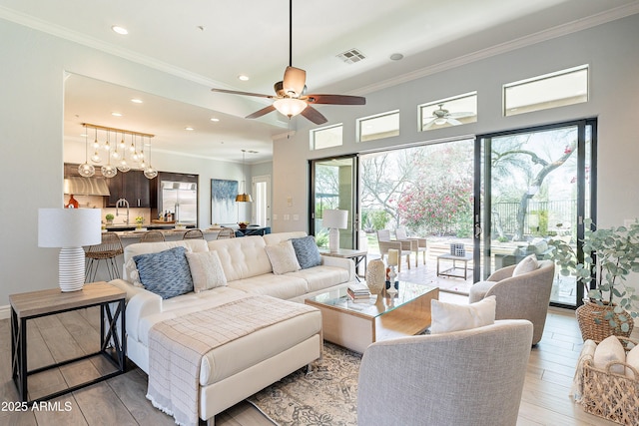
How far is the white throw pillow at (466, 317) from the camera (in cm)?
129.7
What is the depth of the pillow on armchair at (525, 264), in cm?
284.7
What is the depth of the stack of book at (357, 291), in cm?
292.0
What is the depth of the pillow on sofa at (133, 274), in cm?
265.2
